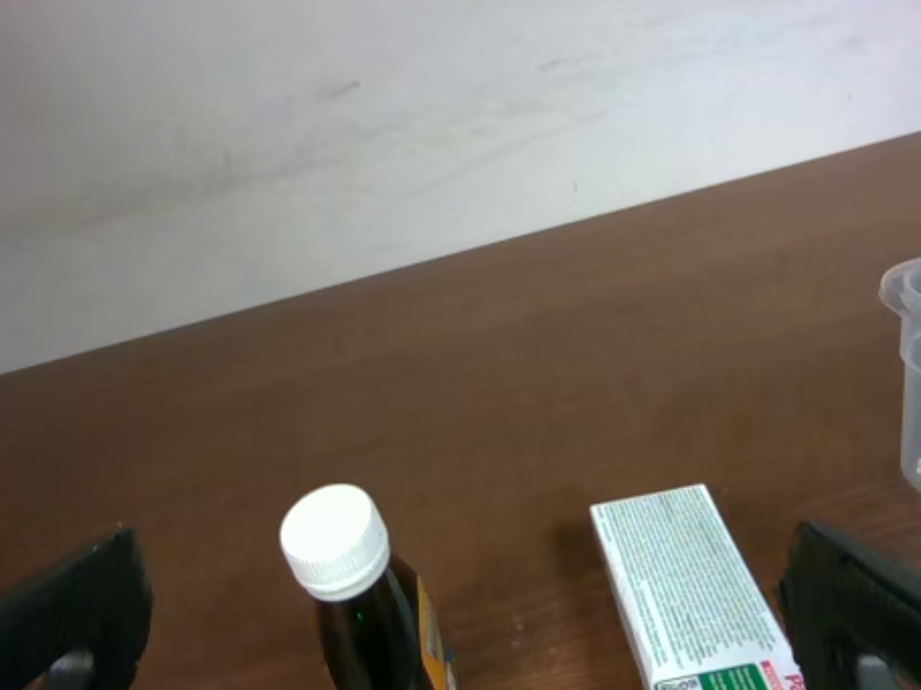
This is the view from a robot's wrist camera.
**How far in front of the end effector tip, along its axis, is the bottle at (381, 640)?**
Approximately 5.7 cm.

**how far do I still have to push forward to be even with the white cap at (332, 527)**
Approximately 6.2 cm.

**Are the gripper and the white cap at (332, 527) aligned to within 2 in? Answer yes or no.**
No

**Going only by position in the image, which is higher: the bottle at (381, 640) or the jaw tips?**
In the image, the jaw tips appear higher than the bottle at (381, 640).

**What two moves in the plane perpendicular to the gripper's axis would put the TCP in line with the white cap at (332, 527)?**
You'd move 3.6 cm left and 5.2 cm down.

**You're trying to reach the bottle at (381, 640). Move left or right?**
It's left for the bottle at (381, 640).

